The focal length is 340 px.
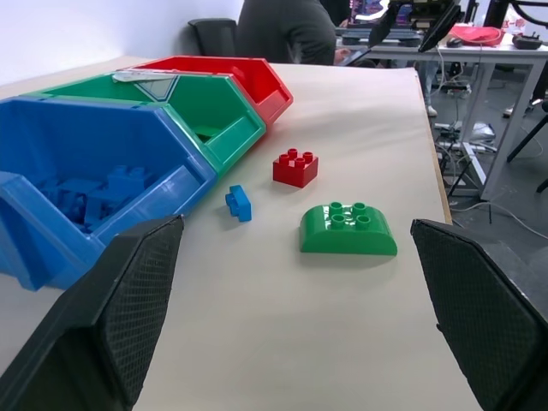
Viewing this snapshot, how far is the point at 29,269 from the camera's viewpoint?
0.584 ft

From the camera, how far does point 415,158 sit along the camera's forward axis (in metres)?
0.351

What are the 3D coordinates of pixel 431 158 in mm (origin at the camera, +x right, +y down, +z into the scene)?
(166, -50, 350)

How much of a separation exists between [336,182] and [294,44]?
92.9 centimetres

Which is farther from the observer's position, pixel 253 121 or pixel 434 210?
pixel 253 121

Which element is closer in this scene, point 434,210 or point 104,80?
point 434,210

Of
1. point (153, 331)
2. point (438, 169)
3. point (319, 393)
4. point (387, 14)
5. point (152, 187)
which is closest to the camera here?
point (153, 331)

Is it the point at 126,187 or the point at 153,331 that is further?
the point at 126,187

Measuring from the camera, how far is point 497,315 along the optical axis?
6.4 cm

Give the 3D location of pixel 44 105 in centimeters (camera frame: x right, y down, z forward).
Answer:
(-18.3, -8.1, 26.6)

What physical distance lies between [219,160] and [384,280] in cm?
15.0

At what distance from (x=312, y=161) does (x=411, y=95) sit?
13.95 inches

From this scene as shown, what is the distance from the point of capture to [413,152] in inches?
14.29

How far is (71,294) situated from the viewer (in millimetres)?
61

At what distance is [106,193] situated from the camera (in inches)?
10.31

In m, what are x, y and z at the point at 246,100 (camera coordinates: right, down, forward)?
(-0.028, -0.110, 0.349)

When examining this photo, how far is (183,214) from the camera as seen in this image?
220 mm

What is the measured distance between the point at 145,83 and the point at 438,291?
0.369m

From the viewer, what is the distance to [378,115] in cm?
47.7

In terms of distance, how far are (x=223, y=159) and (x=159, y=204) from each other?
84 mm

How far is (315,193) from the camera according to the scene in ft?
0.972

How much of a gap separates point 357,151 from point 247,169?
0.125m

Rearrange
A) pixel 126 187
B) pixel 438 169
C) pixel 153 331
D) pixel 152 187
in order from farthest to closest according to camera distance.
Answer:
pixel 438 169
pixel 126 187
pixel 152 187
pixel 153 331
